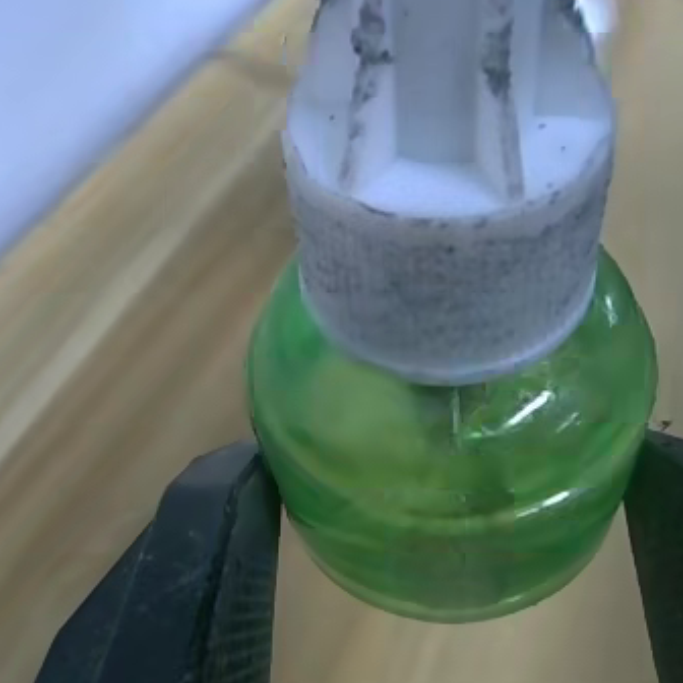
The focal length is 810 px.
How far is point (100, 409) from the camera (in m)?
0.259
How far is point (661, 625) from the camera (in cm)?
8.3
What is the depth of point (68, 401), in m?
0.260
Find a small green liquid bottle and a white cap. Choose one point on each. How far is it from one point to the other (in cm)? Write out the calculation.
Small green liquid bottle: pixel (450, 503), depth ≈ 7.5 cm
White cap: pixel (450, 135), depth ≈ 5.6 cm
Offset in the image plane ≈ 2.9 cm
Depth offset = 7.5 - 5.6 = 1.9 cm
Straight-line distance = √(offset in the image plane² + depth offset²) = √(2.9² + 1.9²) = 3.5 cm
